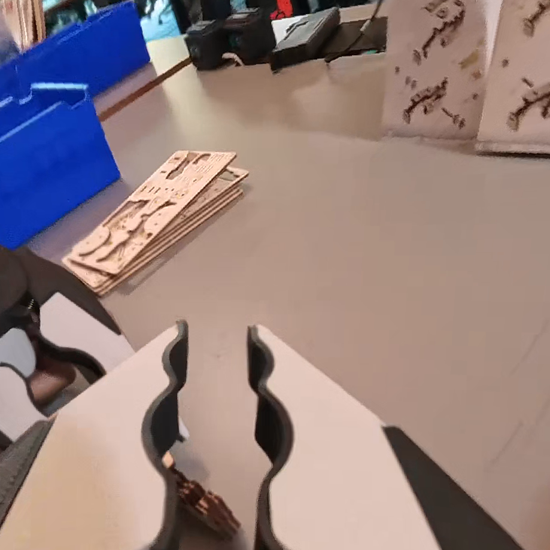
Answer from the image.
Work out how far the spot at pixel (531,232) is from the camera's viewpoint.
About 31.1 cm.
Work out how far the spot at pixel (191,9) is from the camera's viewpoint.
About 338.9 cm.
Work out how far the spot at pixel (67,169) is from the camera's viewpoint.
About 56.5 cm.
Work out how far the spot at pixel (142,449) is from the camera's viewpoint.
About 8.0 cm.
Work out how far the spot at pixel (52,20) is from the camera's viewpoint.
About 387.2 cm.
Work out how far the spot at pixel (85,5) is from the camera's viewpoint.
About 410.5 cm.
